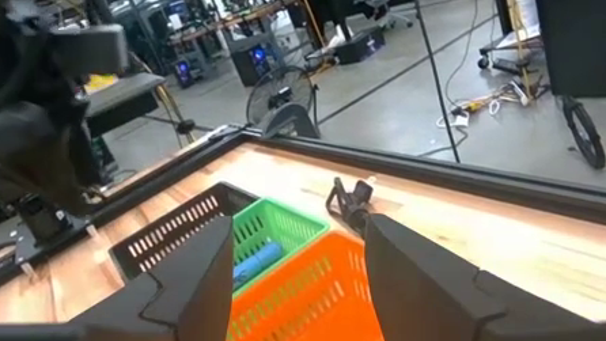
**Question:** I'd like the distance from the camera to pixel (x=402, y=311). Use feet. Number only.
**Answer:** 0.3

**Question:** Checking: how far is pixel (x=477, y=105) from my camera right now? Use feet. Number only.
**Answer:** 8.7

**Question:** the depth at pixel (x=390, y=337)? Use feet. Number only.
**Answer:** 0.3

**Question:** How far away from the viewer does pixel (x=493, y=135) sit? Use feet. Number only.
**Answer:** 7.6

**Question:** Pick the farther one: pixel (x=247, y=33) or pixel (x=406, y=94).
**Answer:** pixel (x=247, y=33)

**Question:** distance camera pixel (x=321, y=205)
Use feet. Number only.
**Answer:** 1.7

